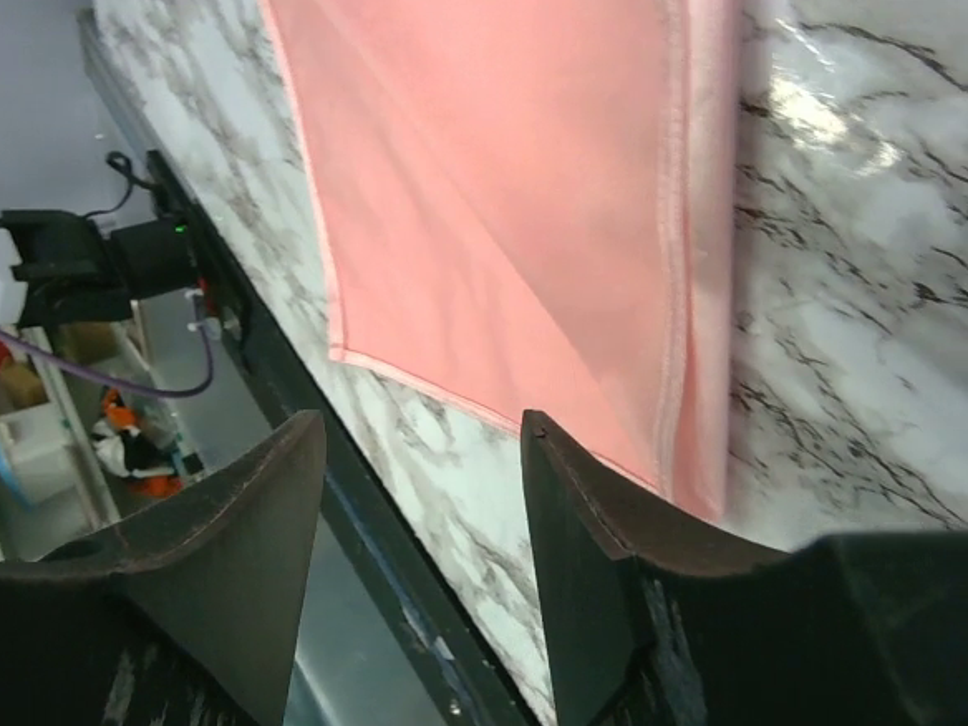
Input: Verify: TCP axis passes within 20 millimetres of the shiny salmon-pink satin napkin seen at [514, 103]. Return JSON.
Output: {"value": false}
Input: Would the hand remain short of the shiny salmon-pink satin napkin following a 60 millimetres forward move along its axis? Return JSON.
Output: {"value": true}
